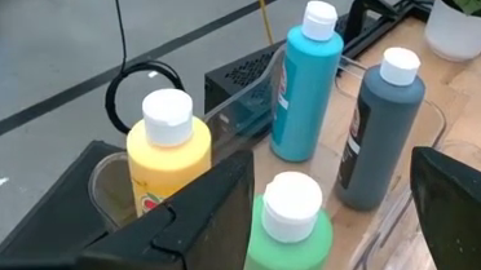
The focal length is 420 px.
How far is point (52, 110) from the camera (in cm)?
160.5
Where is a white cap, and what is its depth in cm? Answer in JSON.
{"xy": [294, 191], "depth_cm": 20.0}
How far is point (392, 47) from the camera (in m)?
0.65
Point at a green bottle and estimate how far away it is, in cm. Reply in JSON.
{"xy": [291, 234], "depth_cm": 19.9}
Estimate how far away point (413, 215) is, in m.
0.41
